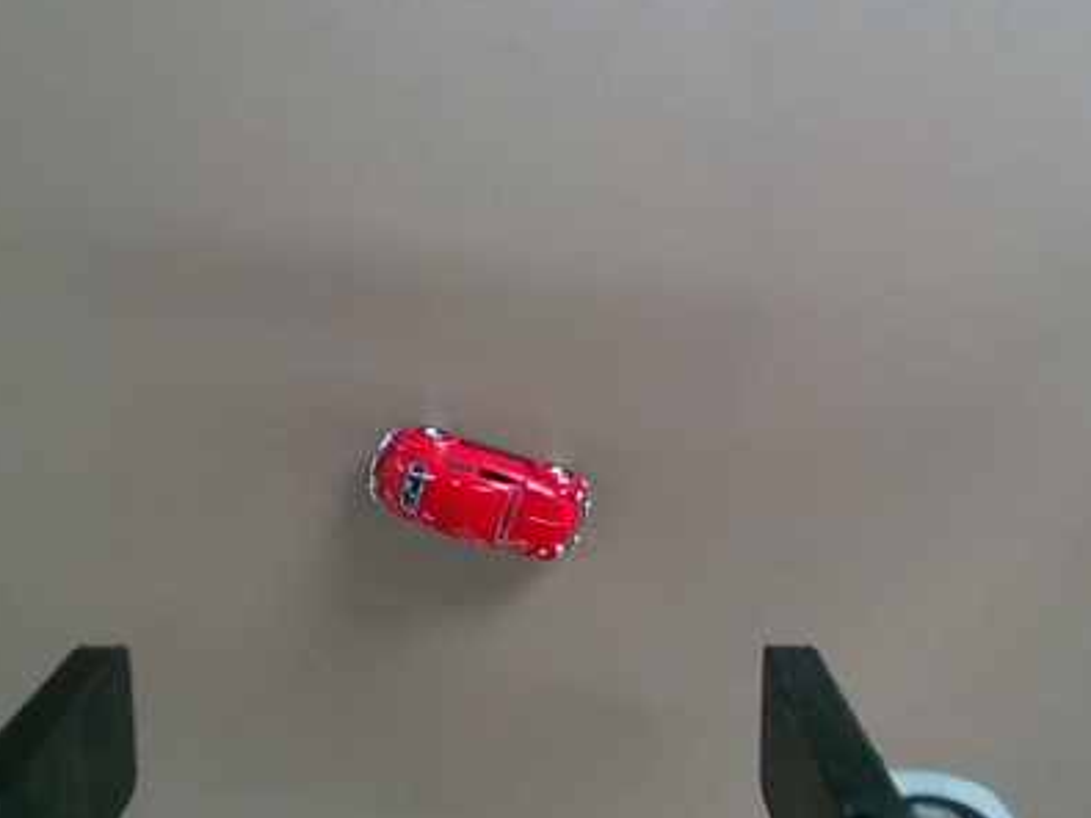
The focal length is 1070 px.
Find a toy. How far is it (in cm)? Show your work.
Position in the image: (481, 498)
Opposite edges: (371, 459), (582, 526)
Apparent span = sqrt((582 - 371)**2 + (526 - 459)**2) = 221 px
True span ~ 11.2 cm
Depth = focal length * true span / apparent span = 1070 * 11.2 / 221 = 54.2 cm
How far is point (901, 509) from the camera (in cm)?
56.4
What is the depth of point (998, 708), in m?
0.581
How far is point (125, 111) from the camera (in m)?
0.529
